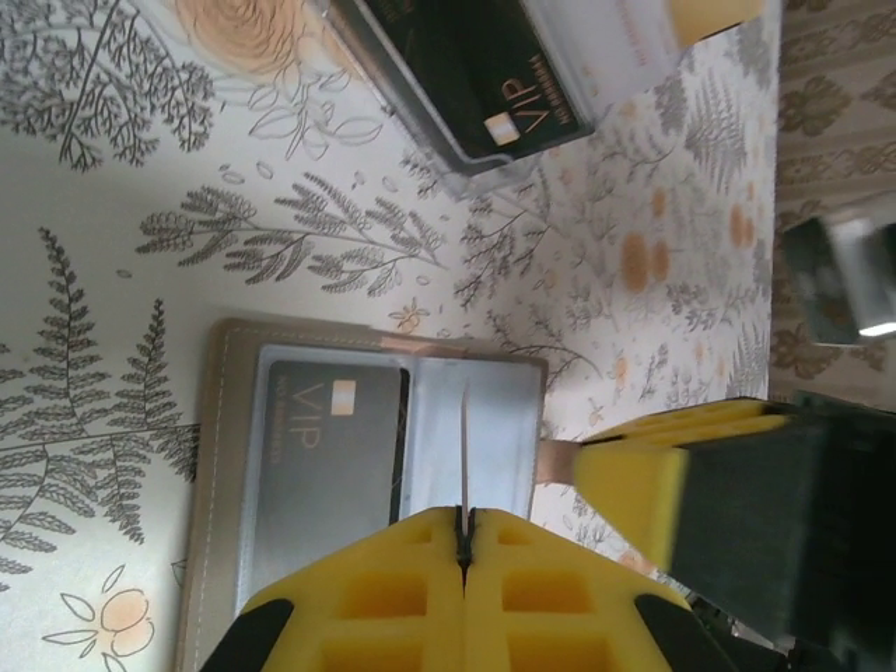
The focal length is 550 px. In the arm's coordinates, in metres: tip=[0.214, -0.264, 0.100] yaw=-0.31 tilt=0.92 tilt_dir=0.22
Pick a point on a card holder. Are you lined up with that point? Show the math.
Card holder: pixel (210, 462)
Spot straight below the gripper: (236, 458)
Offset right in the image ≈ -0.005 m
Offset up in the image ≈ -0.001 m
Image right, in the arm's axes = (cos(yaw), sin(yaw)) = (cos(-0.31), sin(-0.31)) = (0.952, -0.305)
Image up, in the arm's axes = (-sin(yaw), cos(yaw)) = (0.305, 0.952)
Move = offset right * image right + offset up * image up = -0.005 * (0.952, -0.305) + (-0.001) * (0.305, 0.952) = (-0.005, 0.001) m
Goal = tip + move = (0.214, -0.264) + (-0.005, 0.001) = (0.209, -0.263) m
Distance to move = sqrt((-0.005)^2 + 0.001^2) = 0.005 m
Lined up (within 0.02 m)? 0.005 < 0.02, so yes
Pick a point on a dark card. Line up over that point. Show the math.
Dark card: pixel (322, 448)
Spot straight below the gripper: (236, 458)
Offset right in the image ≈ 0.027 m
Offset up in the image ≈ -0.002 m
Image right, in the arm's axes = (cos(yaw), sin(yaw)) = (cos(-0.31), sin(-0.31)) = (0.952, -0.305)
Image up, in the arm's axes = (-sin(yaw), cos(yaw)) = (0.305, 0.952)
Move = offset right * image right + offset up * image up = 0.027 * (0.952, -0.305) + (-0.002) * (0.305, 0.952) = (0.025, -0.010) m
Goal = tip + move = (0.214, -0.264) + (0.025, -0.010) = (0.239, -0.274) m
Distance to move = sqrt(0.025^2 + (-0.010)^2) = 0.027 m
Lined up to begin with (within 0.02 m)? 0.027 >= 0.02, so no
